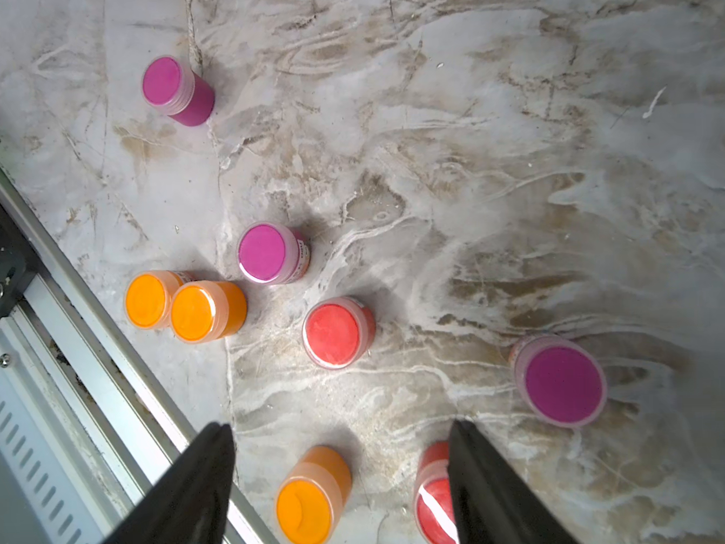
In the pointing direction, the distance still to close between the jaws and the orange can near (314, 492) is 4.4 centimetres.
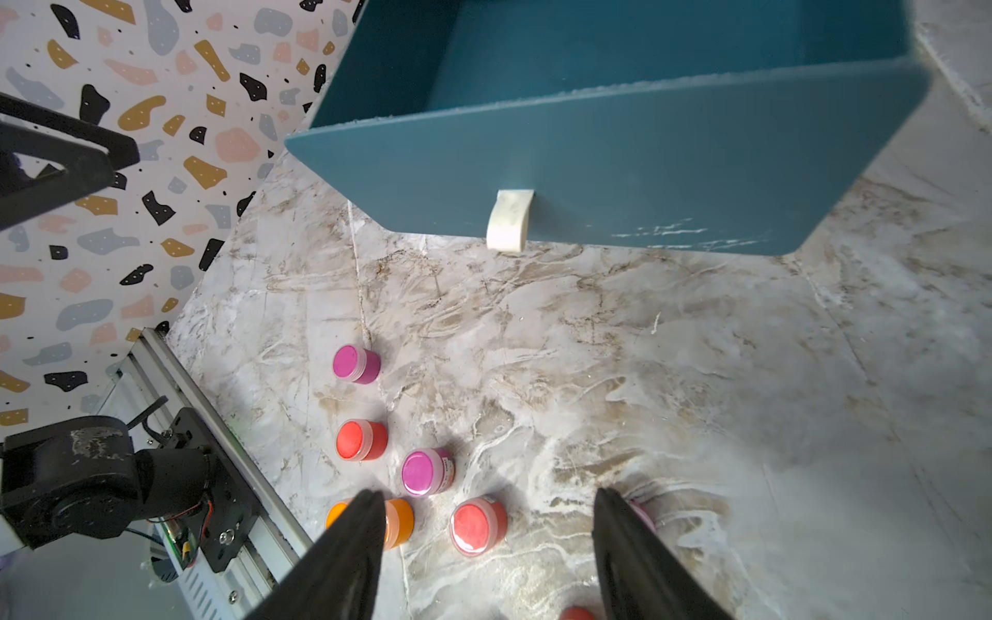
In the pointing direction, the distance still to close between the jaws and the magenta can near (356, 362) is 21.2 centimetres.
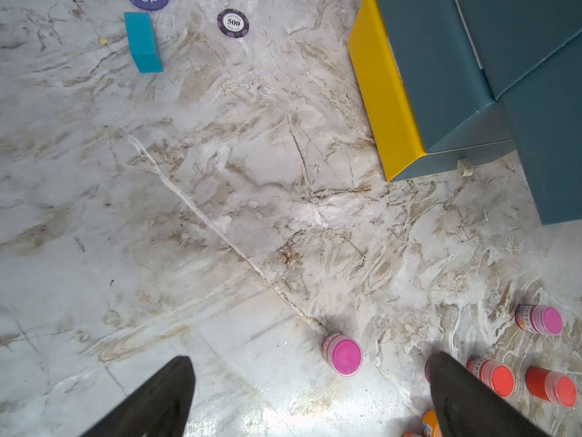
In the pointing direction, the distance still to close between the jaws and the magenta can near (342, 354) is 9.6 centimetres.
